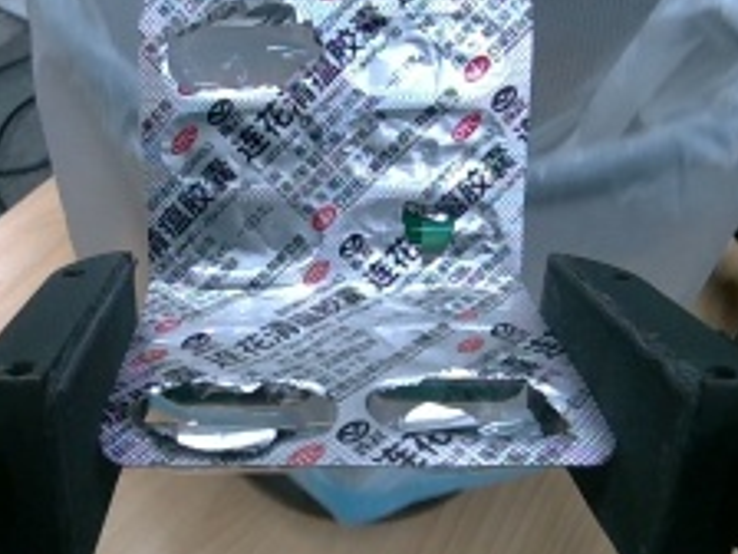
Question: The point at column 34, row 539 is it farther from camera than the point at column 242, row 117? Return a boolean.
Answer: false

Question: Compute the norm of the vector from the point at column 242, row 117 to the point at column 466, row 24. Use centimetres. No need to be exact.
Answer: 4 cm

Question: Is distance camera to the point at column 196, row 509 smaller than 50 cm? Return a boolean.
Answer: true

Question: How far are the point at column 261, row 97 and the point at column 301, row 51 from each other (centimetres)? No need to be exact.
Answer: 1 cm

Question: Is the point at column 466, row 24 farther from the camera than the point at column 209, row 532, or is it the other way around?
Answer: the point at column 209, row 532

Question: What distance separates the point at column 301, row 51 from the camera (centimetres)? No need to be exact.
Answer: 13 cm

